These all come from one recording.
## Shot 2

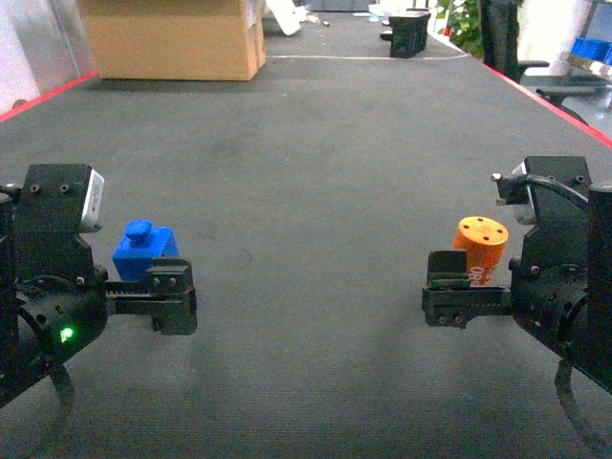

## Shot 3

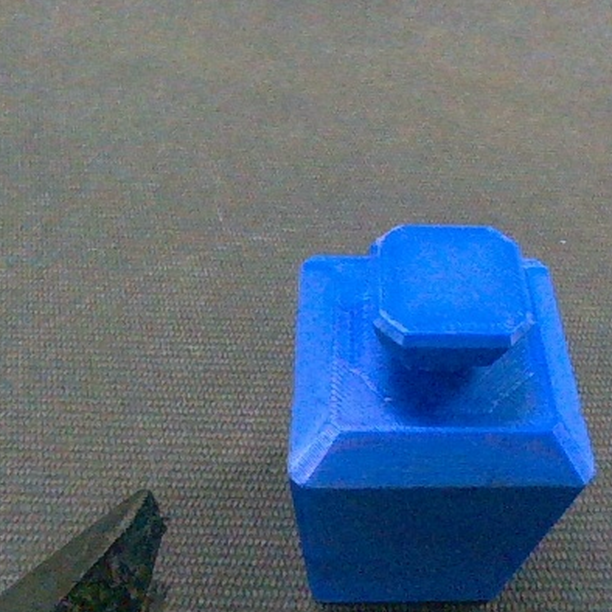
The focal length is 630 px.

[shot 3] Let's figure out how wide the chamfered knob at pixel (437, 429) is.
1.7 inches
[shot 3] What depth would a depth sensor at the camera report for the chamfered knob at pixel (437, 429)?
3.5 inches
